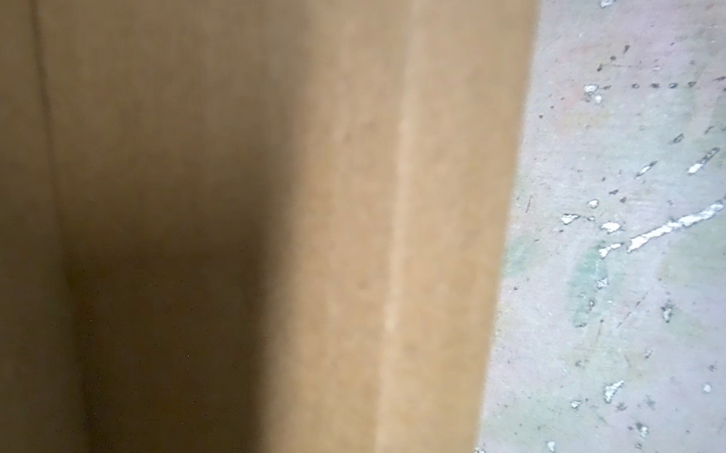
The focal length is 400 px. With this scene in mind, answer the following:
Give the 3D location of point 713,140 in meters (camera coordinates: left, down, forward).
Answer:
(-0.129, -0.027, 0.198)

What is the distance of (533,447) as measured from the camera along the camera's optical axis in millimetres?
205

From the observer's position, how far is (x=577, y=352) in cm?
20.3

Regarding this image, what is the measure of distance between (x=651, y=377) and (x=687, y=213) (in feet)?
0.21

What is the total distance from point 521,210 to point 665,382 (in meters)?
0.09

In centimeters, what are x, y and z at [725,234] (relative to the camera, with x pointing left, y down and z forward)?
(-13.8, 0.6, 19.9)

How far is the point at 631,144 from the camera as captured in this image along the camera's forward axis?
199mm

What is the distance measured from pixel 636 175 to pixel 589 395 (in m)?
0.09

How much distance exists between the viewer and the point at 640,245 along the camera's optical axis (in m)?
0.20

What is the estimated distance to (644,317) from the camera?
201 millimetres

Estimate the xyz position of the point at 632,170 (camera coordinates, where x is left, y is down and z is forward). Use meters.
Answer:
(-0.104, -0.018, 0.200)

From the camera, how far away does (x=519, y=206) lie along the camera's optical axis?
0.20 metres

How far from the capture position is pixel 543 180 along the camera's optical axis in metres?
0.20

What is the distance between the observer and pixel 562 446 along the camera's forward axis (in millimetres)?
205

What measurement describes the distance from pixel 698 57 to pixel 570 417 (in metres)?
0.14

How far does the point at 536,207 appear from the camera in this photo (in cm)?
20.1
